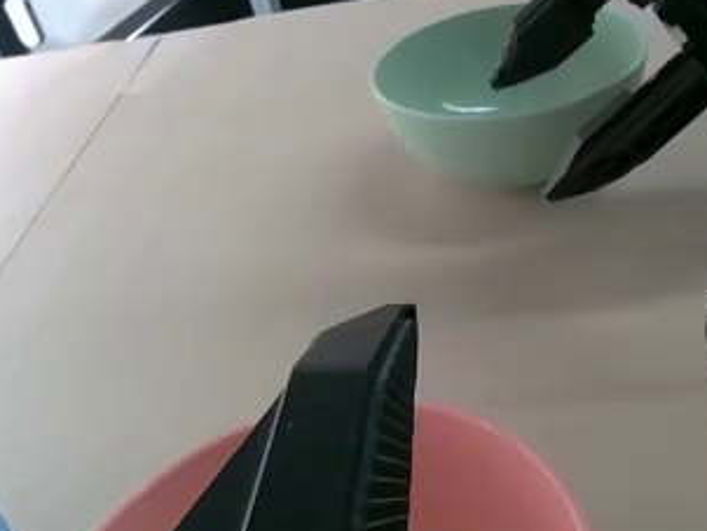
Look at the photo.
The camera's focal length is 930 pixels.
the surface at (574,115) depth from viewpoint - 14.5 inches
d(the surface at (574,115), the surface at (570,520)) - 8.2 inches
the surface at (570,520) z-depth - 8.0 inches
the surface at (481,207) distance to camera - 15.8 inches
nearer to lens (the surface at (586,235) / the surface at (36,211)) - The surface at (586,235)
the surface at (115,277) depth - 17.2 inches
range to the surface at (347,155) - 18.6 inches
direct distance the surface at (586,235)–the surface at (115,277) - 8.4 inches
